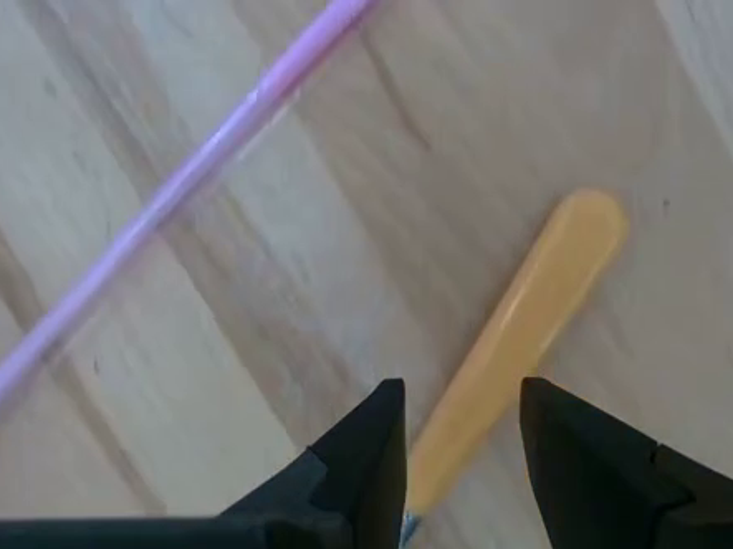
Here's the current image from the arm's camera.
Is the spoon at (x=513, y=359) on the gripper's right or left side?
right
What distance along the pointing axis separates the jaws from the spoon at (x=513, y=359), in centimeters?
3.1 centimeters
